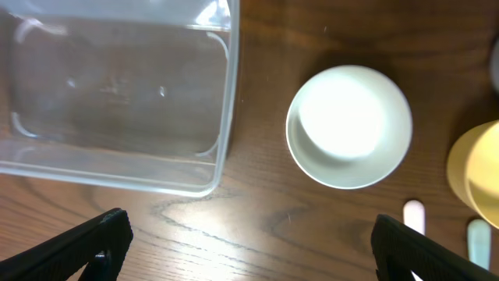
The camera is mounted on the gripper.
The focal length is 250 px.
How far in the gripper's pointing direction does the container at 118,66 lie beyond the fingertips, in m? The container at 118,66: 0.247 m.
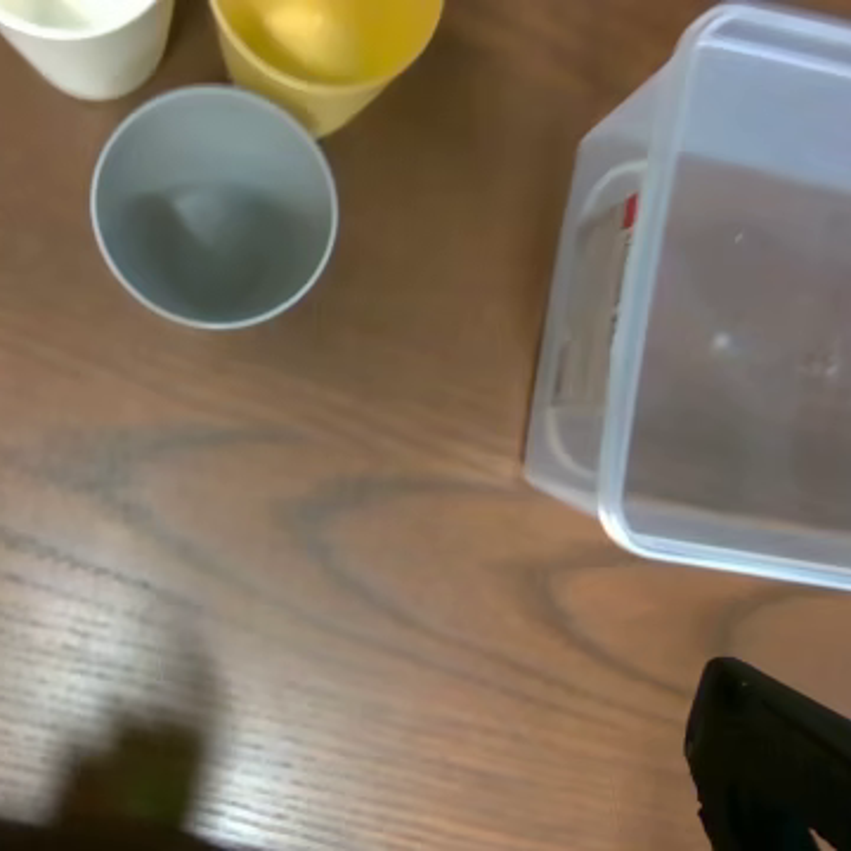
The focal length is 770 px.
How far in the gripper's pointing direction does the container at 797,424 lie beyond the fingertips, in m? The container at 797,424: 0.257 m.
